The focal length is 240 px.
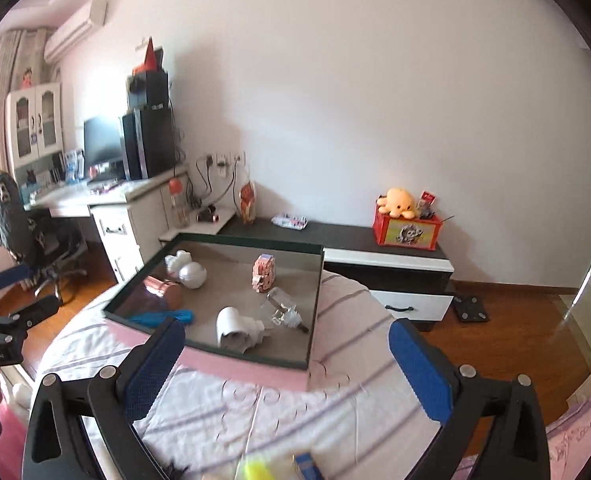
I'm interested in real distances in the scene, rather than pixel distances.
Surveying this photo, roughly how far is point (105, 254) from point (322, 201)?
6.311ft

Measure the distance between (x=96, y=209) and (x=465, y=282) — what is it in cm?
230.6

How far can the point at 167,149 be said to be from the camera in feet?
3.777

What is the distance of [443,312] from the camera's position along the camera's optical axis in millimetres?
1095

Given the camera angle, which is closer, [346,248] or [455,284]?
[346,248]

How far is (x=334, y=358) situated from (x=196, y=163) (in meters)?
1.360

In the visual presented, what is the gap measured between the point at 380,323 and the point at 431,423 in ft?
0.550

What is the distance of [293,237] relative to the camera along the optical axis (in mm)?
1210

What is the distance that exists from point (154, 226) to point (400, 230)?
122.2 cm

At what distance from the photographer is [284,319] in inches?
12.41

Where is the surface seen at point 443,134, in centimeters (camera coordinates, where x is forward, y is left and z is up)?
(106.1, -80.3, 57.9)

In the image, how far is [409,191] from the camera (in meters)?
1.240

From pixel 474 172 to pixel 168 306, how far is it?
154.9 centimetres

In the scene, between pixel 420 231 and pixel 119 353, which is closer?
pixel 119 353

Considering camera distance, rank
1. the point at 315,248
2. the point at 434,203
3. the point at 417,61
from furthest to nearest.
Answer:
the point at 434,203 > the point at 417,61 > the point at 315,248

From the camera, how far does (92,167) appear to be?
135.8 cm

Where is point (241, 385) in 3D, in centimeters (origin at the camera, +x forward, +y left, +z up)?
(23.9, 6.0, -16.6)

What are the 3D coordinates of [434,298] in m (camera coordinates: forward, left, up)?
(1.057, -0.695, -0.280)

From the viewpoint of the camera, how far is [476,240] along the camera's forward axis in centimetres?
128.6

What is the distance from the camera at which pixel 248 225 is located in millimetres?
1320

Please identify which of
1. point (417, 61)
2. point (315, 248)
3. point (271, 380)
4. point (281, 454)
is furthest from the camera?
point (417, 61)

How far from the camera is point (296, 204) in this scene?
1.377 metres

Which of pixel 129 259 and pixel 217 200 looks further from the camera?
pixel 217 200
